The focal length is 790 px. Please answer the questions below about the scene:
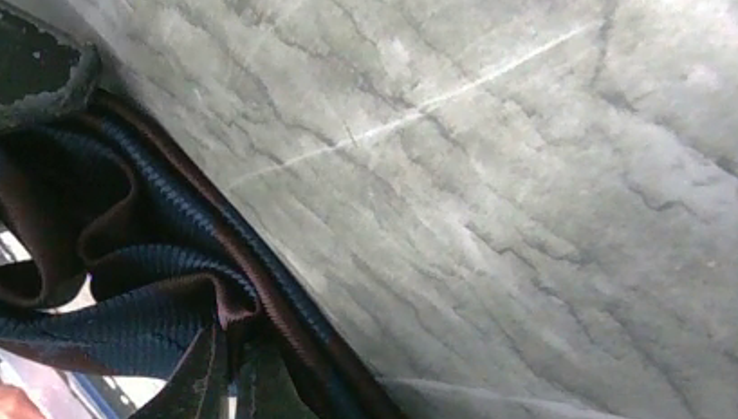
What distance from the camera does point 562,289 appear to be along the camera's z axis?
84mm

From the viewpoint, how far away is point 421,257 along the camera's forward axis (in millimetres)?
99

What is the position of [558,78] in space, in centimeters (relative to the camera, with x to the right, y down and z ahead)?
(1.6, -1.1, 6.9)

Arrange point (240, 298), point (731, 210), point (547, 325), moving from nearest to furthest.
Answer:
point (731, 210) → point (547, 325) → point (240, 298)

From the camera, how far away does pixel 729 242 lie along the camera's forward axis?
2.61 inches

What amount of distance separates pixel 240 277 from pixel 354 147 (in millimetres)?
47

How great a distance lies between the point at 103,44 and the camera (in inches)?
5.19

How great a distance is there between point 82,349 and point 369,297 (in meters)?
0.060

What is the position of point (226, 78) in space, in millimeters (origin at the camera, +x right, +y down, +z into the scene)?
(-20, -18, 108)

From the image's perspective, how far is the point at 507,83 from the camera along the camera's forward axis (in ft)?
0.240

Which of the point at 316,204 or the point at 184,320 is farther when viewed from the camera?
the point at 184,320

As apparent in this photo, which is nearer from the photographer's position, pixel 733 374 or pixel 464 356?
pixel 733 374

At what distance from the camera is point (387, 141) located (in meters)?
0.091

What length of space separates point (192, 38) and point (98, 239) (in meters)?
0.050

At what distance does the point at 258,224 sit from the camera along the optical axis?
0.129 meters

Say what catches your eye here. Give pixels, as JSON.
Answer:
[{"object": "striped tie", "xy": [85, 307]}]

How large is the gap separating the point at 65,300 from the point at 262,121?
63mm

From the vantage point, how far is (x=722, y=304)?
2.77 inches
